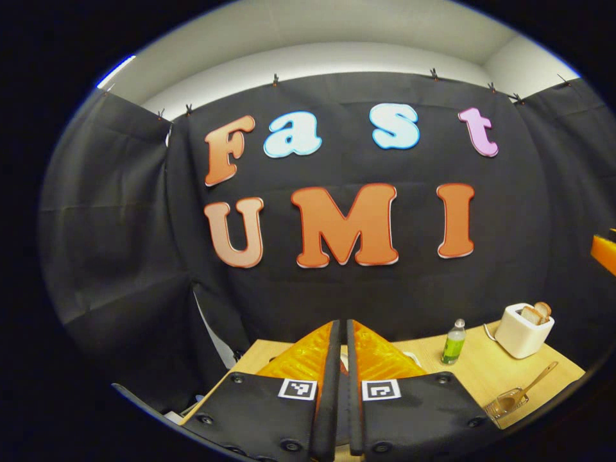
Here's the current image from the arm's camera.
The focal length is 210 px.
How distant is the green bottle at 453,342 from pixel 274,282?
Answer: As the crow flies, pixel 274,282 to the green bottle at 453,342 is 687 millimeters.
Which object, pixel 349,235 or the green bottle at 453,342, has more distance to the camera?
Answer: Looking at pixel 349,235 and the green bottle at 453,342, the one further back is pixel 349,235.
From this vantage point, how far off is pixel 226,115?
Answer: The distance from the camera to pixel 226,115 comes out to 801 millimeters.
